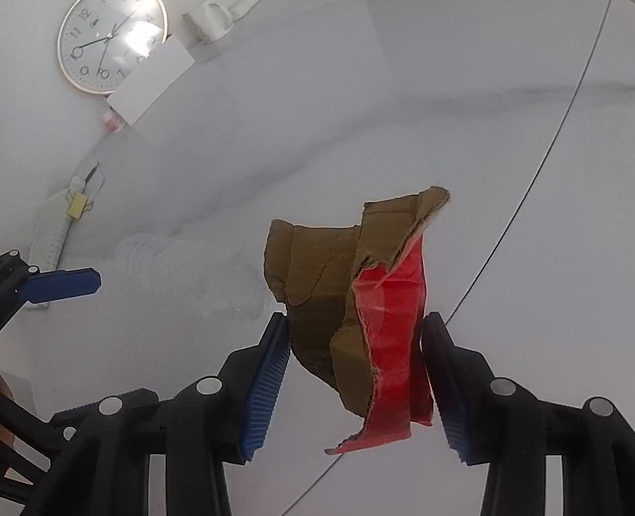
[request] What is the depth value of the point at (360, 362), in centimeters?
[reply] Approximately 8.3 centimeters.
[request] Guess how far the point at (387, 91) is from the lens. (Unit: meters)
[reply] Roughly 0.332 meters.
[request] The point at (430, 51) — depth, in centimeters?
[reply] 33.6 centimeters.
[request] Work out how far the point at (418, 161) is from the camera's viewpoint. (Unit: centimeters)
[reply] About 27.9 centimeters from the camera.
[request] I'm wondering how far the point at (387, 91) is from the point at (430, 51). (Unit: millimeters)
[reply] Around 87 millimeters.
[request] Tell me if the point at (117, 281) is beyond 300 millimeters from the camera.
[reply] Yep
